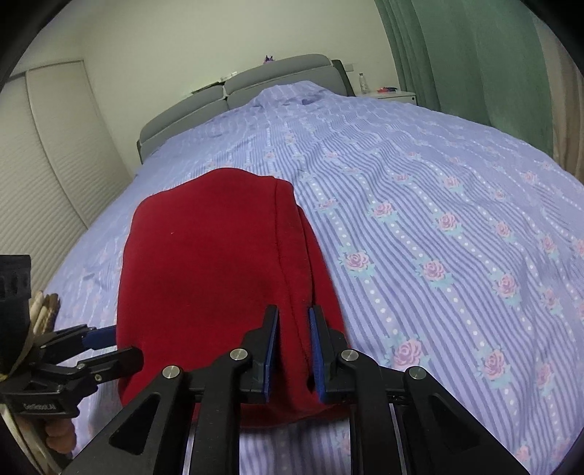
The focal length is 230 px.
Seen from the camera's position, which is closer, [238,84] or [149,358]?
[149,358]

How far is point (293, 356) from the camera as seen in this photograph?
0.085 meters

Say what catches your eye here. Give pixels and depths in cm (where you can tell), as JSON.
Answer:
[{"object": "grey headboard", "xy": [277, 77], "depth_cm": 133.3}, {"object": "white wardrobe", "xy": [47, 154]}, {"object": "white nightstand", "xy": [391, 96], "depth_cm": 143.4}]

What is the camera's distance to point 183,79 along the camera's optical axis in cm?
138.0

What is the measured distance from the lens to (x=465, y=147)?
241 mm

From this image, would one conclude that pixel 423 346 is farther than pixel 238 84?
No

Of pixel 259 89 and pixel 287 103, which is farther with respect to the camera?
pixel 259 89

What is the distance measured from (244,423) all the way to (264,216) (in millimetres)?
126

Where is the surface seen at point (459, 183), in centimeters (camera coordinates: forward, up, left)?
(19.0, 7.4, -18.1)

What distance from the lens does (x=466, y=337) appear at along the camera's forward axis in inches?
3.95

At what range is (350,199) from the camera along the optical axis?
0.218 metres

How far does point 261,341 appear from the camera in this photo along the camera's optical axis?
0.079m

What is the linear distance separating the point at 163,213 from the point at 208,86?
1.932m

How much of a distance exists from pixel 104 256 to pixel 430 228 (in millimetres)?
529

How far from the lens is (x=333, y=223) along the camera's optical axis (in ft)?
0.671

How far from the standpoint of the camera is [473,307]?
110 mm

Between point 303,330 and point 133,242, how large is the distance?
0.148 meters

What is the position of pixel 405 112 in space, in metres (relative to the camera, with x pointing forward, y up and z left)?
(0.446, 0.357, -0.286)
